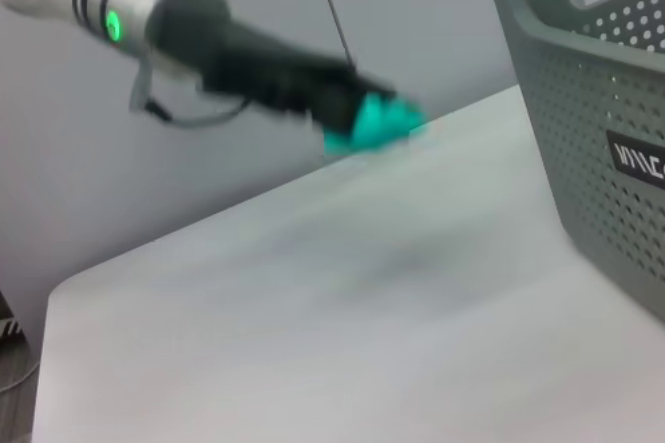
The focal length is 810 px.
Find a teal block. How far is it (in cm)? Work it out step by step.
Location: (371, 121)
Endpoints: (361, 101), (380, 147)
Apparent size = √((380 − 361)² + (147 − 101)²) = 50 px
Real size ≈ 2.9 cm
Depth = focal length × real size ÷ apparent size = 810 × 2.9 ÷ 50 = 47.0 cm
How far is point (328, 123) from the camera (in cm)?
47.3
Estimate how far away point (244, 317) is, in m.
0.591
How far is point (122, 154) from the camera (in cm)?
81.2
